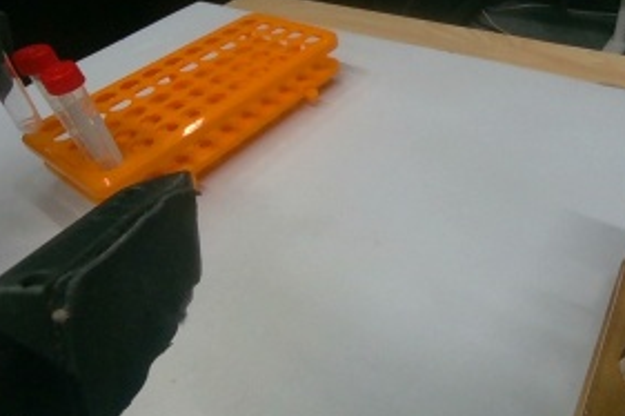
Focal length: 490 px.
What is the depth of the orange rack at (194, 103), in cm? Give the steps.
Real span ≈ 23.9 cm
Edge pixels: (63, 177), (333, 37)
Span in pixels = √((333 - 63)² + (177 - 37)²) = 304 px
Depth = focal length · real span / span in pixels = 490 · 23.9 / 304 = 38.5 cm
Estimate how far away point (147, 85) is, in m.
0.406
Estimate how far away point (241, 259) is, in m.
0.309
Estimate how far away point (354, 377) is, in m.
0.242
